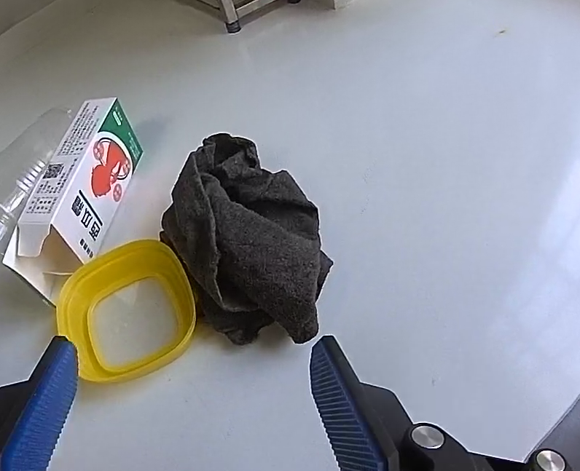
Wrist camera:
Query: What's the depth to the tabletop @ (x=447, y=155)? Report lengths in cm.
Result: 25.3 cm
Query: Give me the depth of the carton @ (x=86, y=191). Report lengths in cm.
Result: 22.7 cm
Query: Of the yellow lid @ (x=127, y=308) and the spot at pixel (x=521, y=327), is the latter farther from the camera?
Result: no
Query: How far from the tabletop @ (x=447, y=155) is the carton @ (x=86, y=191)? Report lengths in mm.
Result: 209 mm
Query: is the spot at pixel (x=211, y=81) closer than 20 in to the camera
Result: yes
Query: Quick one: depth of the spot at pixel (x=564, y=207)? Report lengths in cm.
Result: 22.3 cm
